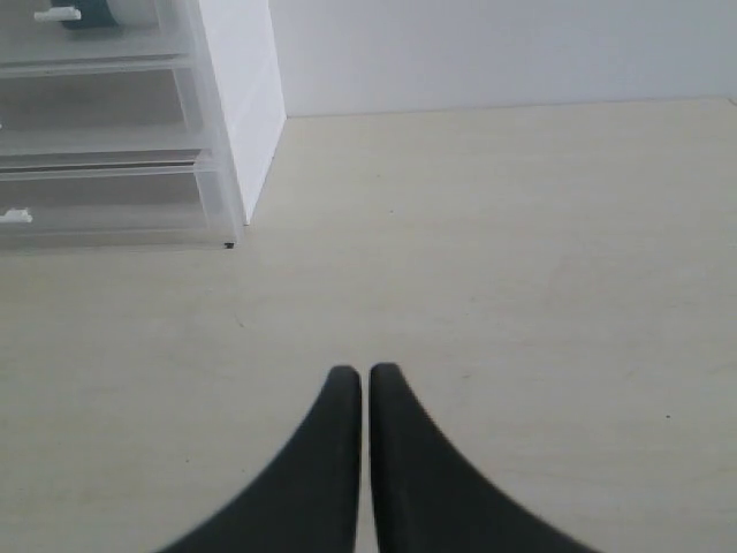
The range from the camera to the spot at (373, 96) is 65.0 cm.
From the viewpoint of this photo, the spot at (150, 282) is 42.8 cm away.
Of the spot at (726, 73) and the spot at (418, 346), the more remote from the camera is the spot at (726, 73).
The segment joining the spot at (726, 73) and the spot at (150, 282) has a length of 63.2 cm.
